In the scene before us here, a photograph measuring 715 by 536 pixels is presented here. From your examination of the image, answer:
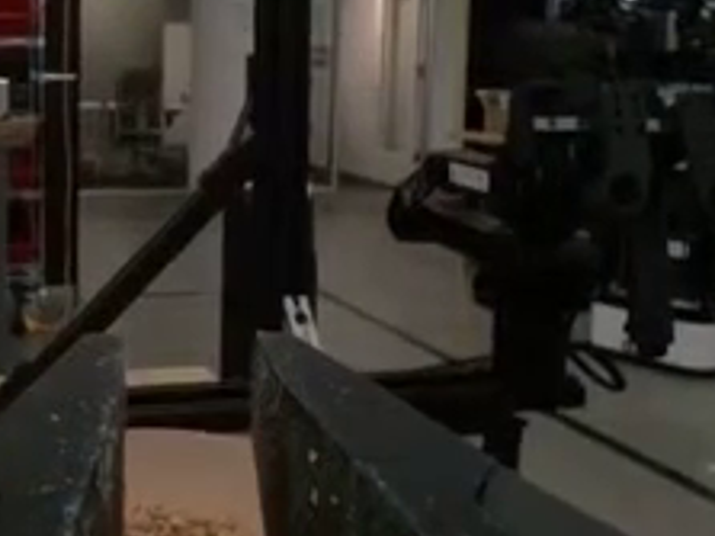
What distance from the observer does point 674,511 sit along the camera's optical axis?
301.5cm

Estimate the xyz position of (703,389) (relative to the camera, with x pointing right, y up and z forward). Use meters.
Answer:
(1.198, -0.430, 4.141)

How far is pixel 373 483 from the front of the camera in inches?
2.96

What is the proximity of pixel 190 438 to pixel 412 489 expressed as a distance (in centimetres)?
56.3

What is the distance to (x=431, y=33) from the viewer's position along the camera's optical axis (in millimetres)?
5244

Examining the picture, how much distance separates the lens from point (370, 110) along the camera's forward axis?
520.6 centimetres

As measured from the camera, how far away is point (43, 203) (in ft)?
12.118

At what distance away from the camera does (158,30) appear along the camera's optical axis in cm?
500.8

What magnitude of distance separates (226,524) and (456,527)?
0.519m

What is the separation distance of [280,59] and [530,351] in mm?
344

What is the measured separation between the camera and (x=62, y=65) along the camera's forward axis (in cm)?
385.1

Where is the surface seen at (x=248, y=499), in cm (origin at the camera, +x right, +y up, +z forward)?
(-6.4, -13.1, 60.0)

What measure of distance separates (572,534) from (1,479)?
37 mm

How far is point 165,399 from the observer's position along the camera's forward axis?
0.845m

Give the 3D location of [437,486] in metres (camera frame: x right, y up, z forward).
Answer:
(0.005, -0.015, 0.075)

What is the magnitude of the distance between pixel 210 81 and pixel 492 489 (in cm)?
512.2

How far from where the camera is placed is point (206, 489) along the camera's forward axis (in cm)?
60.4
